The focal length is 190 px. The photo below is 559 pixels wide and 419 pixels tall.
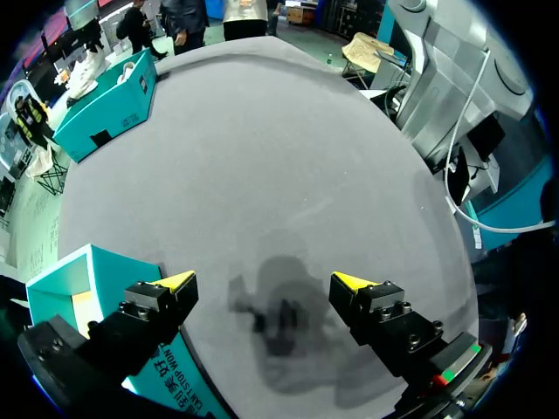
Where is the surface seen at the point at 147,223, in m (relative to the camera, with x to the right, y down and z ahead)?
(-0.214, 0.024, 0.263)

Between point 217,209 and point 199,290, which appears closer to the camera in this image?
point 199,290

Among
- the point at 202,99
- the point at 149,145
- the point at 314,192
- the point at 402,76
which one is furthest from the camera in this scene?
the point at 402,76

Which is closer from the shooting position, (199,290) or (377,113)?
(199,290)

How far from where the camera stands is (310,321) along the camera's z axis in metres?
0.217

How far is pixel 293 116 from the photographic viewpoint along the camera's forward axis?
368mm

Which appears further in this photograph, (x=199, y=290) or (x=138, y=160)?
(x=138, y=160)

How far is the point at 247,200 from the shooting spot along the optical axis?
11.20 inches

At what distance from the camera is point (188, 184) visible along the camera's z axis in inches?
11.52

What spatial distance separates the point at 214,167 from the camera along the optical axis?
30.8 centimetres

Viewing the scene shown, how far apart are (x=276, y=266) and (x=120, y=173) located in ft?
1.247

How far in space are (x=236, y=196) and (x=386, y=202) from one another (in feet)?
0.872

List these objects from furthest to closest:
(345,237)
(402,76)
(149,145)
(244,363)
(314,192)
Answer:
(402,76), (149,145), (314,192), (345,237), (244,363)

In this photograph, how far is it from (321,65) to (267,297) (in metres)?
0.725

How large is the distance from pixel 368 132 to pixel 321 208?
0.802 feet

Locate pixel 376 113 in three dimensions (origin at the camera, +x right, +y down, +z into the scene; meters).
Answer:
(0.290, -0.268, 0.405)

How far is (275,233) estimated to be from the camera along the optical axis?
0.869ft

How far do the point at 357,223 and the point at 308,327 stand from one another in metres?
0.176

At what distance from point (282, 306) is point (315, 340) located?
7.1 cm

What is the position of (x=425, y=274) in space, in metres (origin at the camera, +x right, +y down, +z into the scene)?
(0.285, 0.122, 0.240)

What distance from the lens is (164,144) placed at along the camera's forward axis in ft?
1.085

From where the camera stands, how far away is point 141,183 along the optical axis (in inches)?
11.49

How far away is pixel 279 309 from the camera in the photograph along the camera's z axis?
0.223 meters
